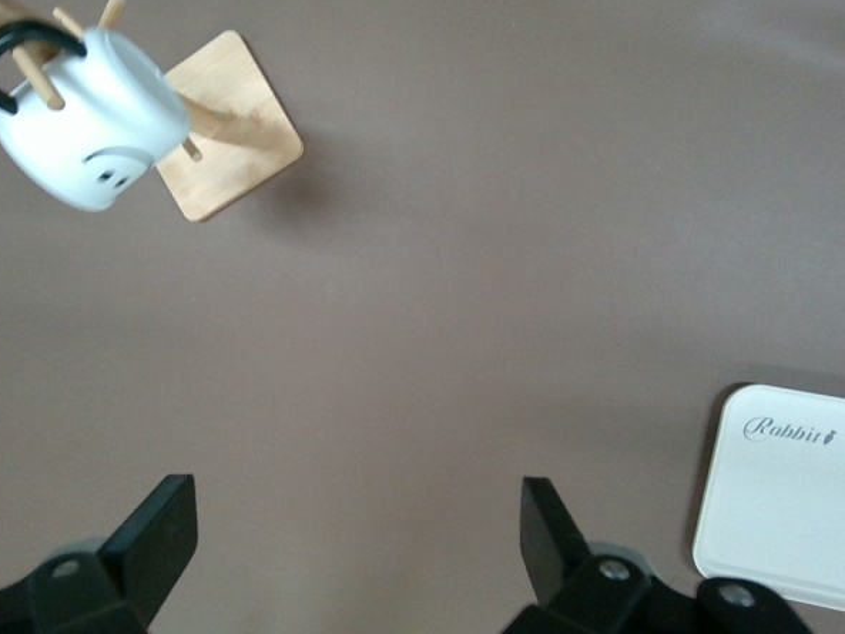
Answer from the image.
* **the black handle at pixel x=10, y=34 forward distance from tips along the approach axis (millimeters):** 160
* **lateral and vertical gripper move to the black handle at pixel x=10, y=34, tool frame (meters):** left by 0.205; up by 0.196
